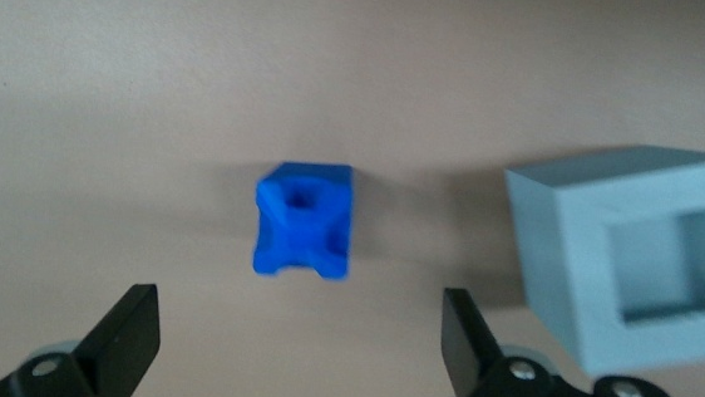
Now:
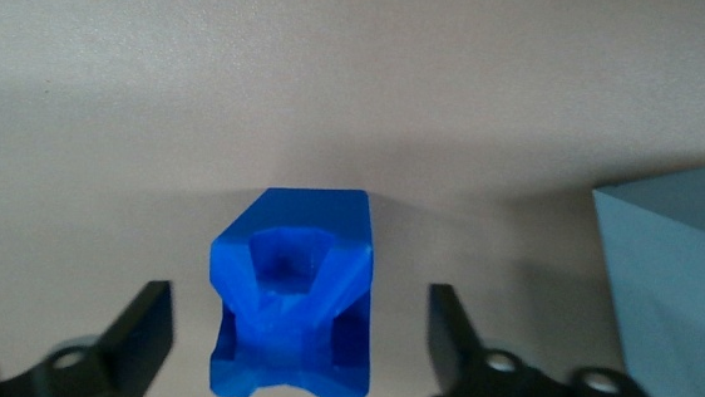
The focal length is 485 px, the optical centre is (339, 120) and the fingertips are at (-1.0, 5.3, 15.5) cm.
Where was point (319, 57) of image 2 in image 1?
[322, 72]
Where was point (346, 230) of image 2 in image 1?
[337, 180]
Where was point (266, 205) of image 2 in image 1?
[285, 168]
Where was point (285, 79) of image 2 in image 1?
[298, 87]
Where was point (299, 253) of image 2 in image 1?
[308, 193]
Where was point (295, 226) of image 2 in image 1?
[307, 176]
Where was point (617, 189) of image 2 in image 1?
[523, 169]
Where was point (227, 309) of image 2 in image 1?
[266, 219]
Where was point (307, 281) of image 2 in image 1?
[315, 206]
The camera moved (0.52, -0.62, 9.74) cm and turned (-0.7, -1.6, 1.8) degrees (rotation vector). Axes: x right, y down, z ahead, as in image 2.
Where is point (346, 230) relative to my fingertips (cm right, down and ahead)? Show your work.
In image 1: (337, 180)
Lens distortion: small
Without the rotation = (337, 180) rotated by (0.7, 1.6, -1.8) degrees = (352, 174)
Shift in y = 174 - 230 = -56 px
Pixels from centre = 174 - 120 = 54 px
Depth = (focal length × move down - pixels from centre × move ahead) / shift = (485 × (-0.62) - 54 × 9.74) / (-56) = (-300.7 - 525.96) / (-56) = -826.66 / (-56) = 14.8 cm
Right of the camera = (x - centre x) × depth / focal length = (346 - 339) × 14.8 / 485 = 0.2 cm
Down from the camera = (y - centre y) × depth / focal length = (230 - 120) × 14.8 / 485 = 3.4 cm
Offset = (right, down, depth) - fingertips = (0.2, 3.4, 14.8) - (-1.0, 5.3, 15.5) = (1.2, -1.9, -0.7) cm
Between the fingers? no
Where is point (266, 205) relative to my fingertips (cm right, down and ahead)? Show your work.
In image 1: (285, 168)
Lens distortion: small
Without the rotation = (285, 168) rotated by (0.7, 1.6, -1.8) degrees = (300, 163)
Shift in y = 163 - 205 = -42 px
Pixels from centre = 163 - 120 = 43 px
Depth = (focal length × move down - pixels from centre × move ahead) / shift = (485 × (-0.62) - 43 × 9.74) / (-42) = (-300.7 - 418.82) / (-42) = -719.52 / (-42) = 17.1 cm
Right of the camera = (x - centre x) × depth / focal length = (266 - 339) × 17.1 / 485 = -2.6 cm
Down from the camera = (y - centre y) × depth / focal length = (205 - 120) × 17.1 / 485 = 3.0 cm
Offset = (right, down, depth) - fingertips = (-2.6, 3.0, 17.1) - (-1.0, 5.3, 15.5) = (-1.6, -2.3, 1.6) cm
Between the fingers? no
